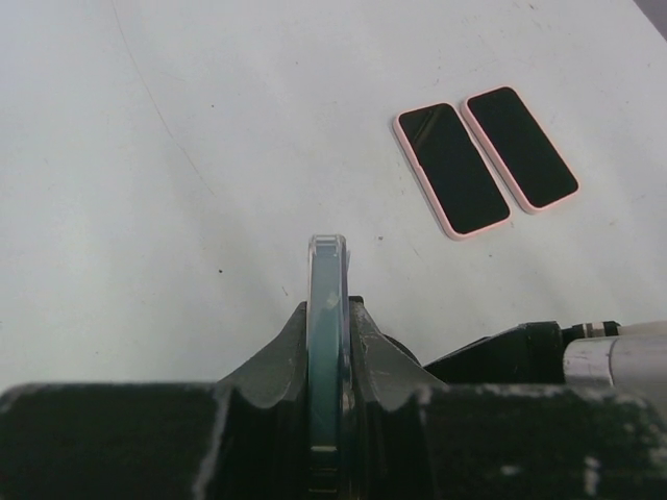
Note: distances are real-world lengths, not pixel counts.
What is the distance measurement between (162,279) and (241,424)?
32.8 cm

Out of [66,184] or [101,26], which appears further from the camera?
[101,26]

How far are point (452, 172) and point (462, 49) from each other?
0.600ft

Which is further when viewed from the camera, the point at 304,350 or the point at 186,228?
the point at 186,228

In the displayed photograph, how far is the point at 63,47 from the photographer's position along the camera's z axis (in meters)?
0.40

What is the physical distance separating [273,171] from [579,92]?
396 millimetres

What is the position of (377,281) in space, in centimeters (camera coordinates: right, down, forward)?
(3.7, 2.6, 37.4)

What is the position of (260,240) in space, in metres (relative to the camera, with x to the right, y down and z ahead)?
(-0.070, -0.012, 0.368)

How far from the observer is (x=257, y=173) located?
390 millimetres

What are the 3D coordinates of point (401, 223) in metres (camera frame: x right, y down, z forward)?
(0.063, -0.029, 0.398)

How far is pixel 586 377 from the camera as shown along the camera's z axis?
0.12 m

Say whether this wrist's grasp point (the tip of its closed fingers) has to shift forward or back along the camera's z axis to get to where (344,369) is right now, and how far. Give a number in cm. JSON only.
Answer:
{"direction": "back", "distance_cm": 5.1}

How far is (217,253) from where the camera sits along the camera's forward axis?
35.8cm

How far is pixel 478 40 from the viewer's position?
501 millimetres

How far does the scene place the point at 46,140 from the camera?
0.37 m

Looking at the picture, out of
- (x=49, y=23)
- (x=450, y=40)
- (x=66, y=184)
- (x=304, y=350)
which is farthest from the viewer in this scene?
(x=450, y=40)

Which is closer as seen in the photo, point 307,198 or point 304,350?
point 304,350

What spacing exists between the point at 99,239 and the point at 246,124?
173 mm

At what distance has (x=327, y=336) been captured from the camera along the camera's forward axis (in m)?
0.10

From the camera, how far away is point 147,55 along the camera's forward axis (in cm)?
41.3

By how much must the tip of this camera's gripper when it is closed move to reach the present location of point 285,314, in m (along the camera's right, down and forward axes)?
(-0.043, 0.034, 0.201)

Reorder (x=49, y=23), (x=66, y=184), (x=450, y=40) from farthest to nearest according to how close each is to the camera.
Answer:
(x=450, y=40), (x=49, y=23), (x=66, y=184)

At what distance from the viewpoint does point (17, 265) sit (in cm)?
32.6

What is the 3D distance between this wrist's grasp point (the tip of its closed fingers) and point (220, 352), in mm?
214

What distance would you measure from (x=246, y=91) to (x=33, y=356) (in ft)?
1.00

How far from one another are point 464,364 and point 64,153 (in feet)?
1.26

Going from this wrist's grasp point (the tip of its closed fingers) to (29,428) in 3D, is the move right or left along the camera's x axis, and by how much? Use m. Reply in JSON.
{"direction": "left", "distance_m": 0.023}
